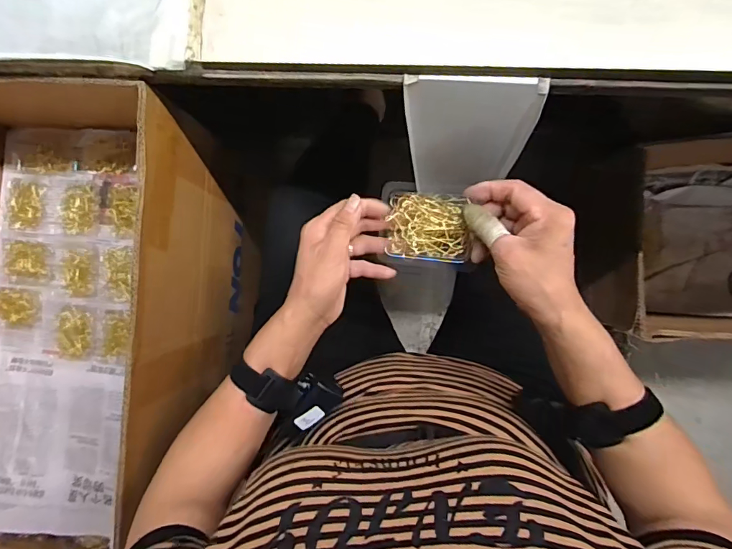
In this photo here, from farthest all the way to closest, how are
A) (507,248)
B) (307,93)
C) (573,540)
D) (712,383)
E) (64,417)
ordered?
1. (712,383)
2. (307,93)
3. (64,417)
4. (507,248)
5. (573,540)

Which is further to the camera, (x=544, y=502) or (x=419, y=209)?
(x=419, y=209)

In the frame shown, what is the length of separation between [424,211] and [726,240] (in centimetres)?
89.3

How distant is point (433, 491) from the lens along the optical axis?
280 millimetres

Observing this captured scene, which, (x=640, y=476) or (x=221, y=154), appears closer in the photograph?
(x=640, y=476)

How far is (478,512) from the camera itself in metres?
0.264

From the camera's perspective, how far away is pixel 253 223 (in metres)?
0.716

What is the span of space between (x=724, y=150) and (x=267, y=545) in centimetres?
105.5

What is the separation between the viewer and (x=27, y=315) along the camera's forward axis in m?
0.563

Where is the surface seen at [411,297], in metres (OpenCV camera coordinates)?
(0.109, 0.056, 1.086)

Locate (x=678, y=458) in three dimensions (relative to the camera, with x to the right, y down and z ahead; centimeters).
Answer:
(25.0, 14.8, 36.8)

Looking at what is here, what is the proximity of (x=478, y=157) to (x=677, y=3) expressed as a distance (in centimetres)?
17.7

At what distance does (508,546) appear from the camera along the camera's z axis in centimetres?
24.8

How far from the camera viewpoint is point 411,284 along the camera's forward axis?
3.546 feet

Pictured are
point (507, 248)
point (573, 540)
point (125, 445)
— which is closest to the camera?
point (573, 540)

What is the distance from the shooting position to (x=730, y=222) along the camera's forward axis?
978mm

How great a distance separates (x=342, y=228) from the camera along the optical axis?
379 millimetres

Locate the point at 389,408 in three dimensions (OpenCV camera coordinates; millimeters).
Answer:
(22, 130, 425)

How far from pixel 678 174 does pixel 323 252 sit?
36.52 inches

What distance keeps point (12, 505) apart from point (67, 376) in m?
0.178

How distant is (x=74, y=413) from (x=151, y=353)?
25.5 centimetres

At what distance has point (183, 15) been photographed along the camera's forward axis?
38.1 centimetres

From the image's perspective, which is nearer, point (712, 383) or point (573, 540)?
point (573, 540)
